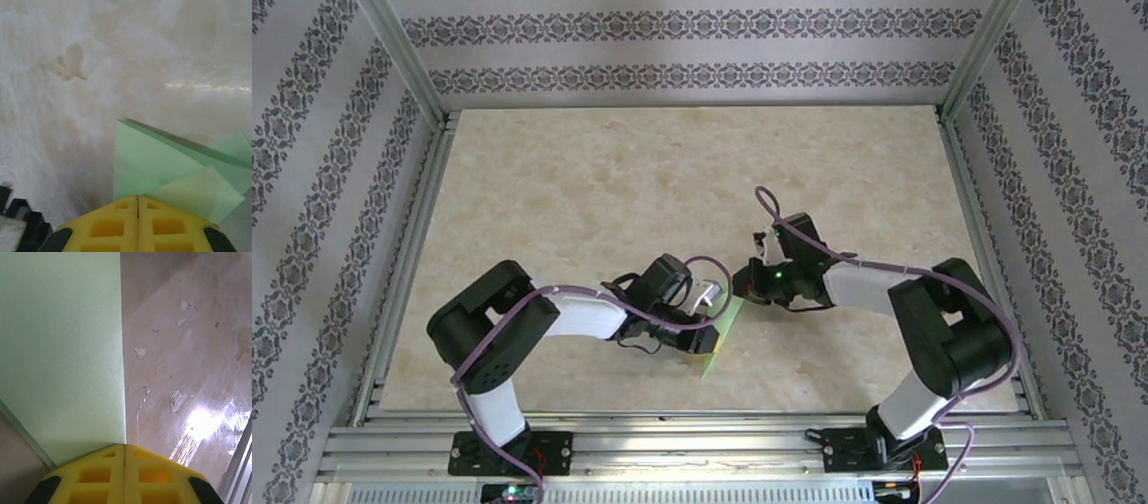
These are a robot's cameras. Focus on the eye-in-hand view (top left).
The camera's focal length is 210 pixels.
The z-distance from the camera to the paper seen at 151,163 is 11.2 centimeters.
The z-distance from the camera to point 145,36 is 10.8 centimeters.
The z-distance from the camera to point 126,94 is 12.5 centimeters.
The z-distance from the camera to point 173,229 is 7.1 centimeters.
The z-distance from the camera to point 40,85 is 21.4 centimeters.
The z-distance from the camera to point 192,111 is 9.5 centimeters.
